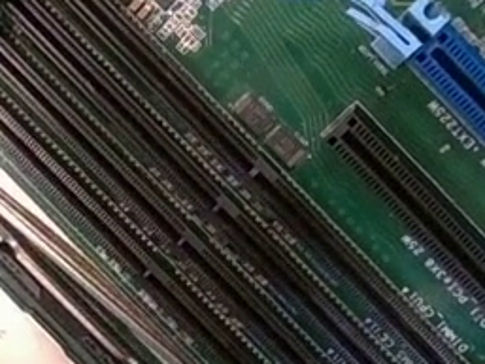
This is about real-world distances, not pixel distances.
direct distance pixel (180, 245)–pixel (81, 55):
43 millimetres
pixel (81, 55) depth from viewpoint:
148 millimetres
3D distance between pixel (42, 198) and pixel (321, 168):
60 millimetres
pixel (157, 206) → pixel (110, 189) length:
11 millimetres
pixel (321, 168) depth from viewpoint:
151 millimetres
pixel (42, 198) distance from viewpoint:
159 millimetres
